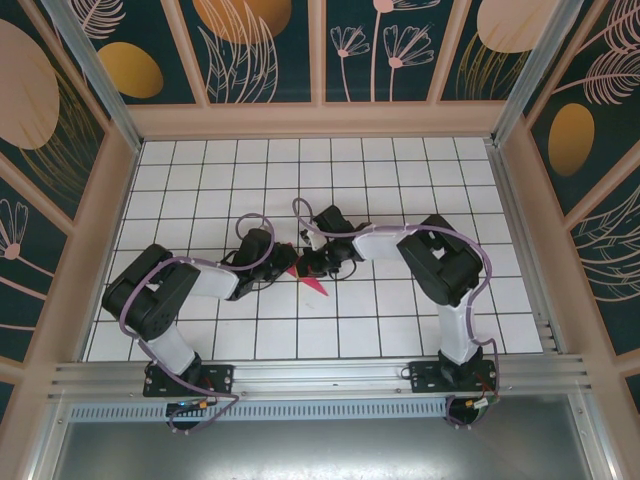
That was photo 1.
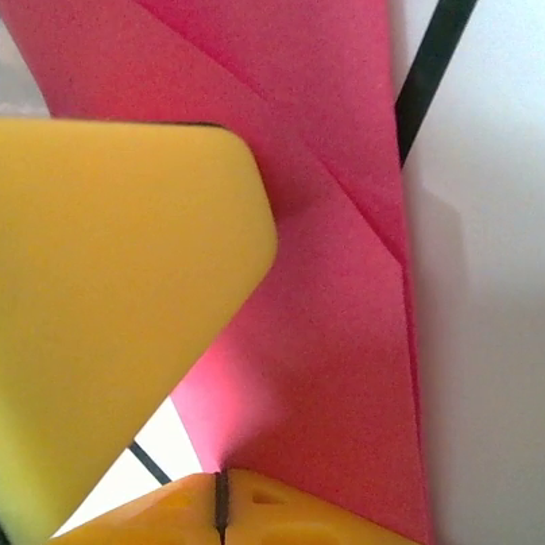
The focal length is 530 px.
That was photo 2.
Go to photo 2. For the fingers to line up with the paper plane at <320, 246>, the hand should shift 1.2 cm right.
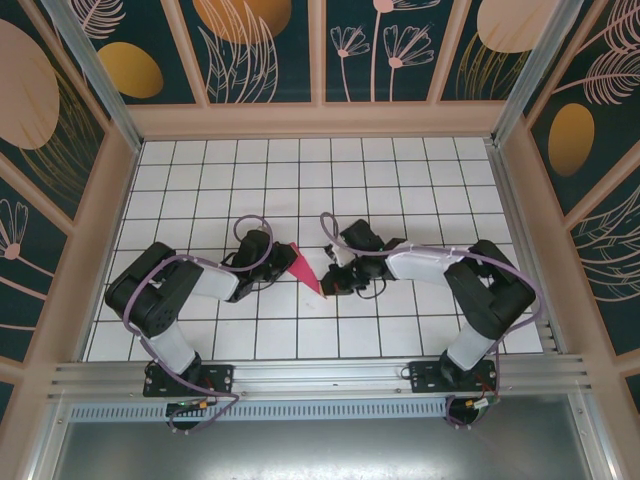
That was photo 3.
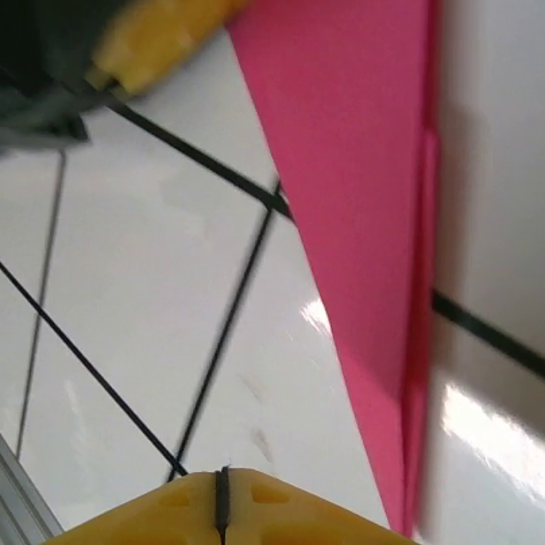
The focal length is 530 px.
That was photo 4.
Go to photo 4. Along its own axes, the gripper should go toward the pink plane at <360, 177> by 3.1 cm right and 4.5 cm up.
